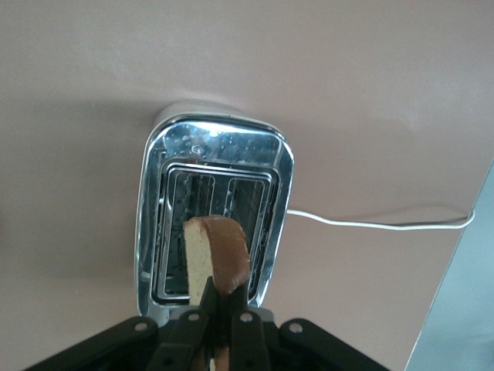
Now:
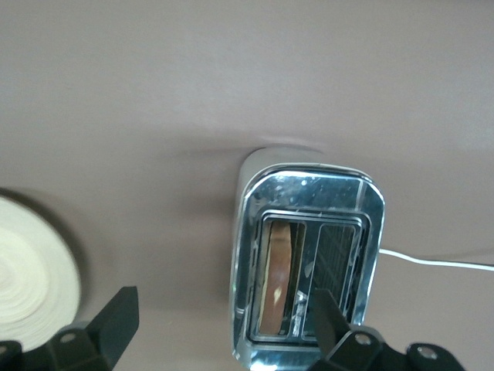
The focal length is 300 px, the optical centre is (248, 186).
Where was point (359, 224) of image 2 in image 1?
[268, 179]
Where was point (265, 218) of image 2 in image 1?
[170, 170]
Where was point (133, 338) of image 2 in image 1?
[33, 311]
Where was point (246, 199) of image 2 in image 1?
[150, 148]
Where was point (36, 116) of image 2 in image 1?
out of view
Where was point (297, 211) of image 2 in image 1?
[205, 164]
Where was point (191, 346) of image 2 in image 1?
[103, 314]
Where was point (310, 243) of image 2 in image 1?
[219, 198]
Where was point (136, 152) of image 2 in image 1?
[25, 97]
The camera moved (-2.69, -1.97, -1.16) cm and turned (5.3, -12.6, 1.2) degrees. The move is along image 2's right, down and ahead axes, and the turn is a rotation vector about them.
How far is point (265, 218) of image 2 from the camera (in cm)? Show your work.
In image 1: (170, 170)
Lens distortion: small
With the camera's turn undone = (170, 170) rotated by (-5.3, 12.6, -1.2) degrees = (238, 199)
Parallax in x = 238 - 265 = -27 px
Pixels from centre = 238 - 248 = -10 px
Depth = (focal length × move right - pixels from centre × move ahead) / parallax = (300 × (-2.69) - (-10) × (-1.16)) / (-27) = (-807 - 11.6) / (-27) = -818.6 / (-27) = 30.3 cm
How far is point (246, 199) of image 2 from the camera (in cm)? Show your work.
In image 1: (150, 148)
Lens distortion: small
With the camera's turn undone = (150, 148) rotated by (-5.3, 12.6, -1.2) degrees = (219, 178)
Parallax in x = 219 - 246 = -27 px
Pixels from centre = 219 - 248 = -29 px
Depth = (focal length × move right - pixels from centre × move ahead) / parallax = (300 × (-2.69) - (-29) × (-1.16)) / (-27) = (-807 - 33.64) / (-27) = -840.64 / (-27) = 31.1 cm
